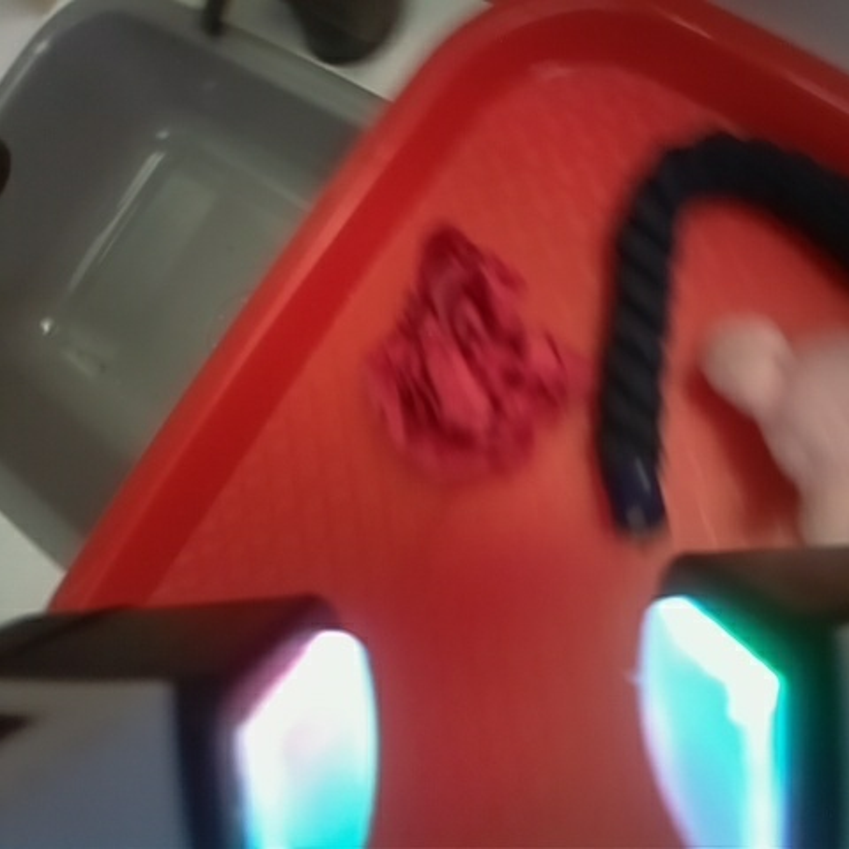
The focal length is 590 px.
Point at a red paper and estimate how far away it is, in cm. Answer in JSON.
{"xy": [464, 384], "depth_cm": 15.0}
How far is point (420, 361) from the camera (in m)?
0.153
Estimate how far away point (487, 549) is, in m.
0.145
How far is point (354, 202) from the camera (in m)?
0.152
